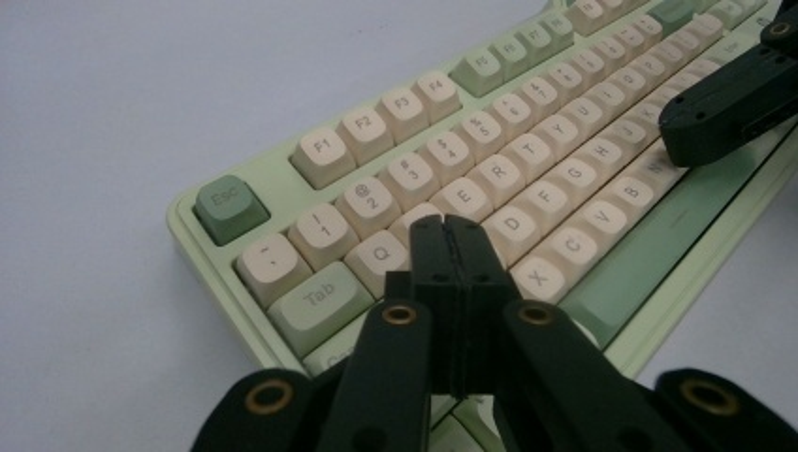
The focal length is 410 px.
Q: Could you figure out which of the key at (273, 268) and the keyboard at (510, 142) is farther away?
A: That's the keyboard.
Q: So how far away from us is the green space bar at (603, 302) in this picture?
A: Looks like 13 centimetres.
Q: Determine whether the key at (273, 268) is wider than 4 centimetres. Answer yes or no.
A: no
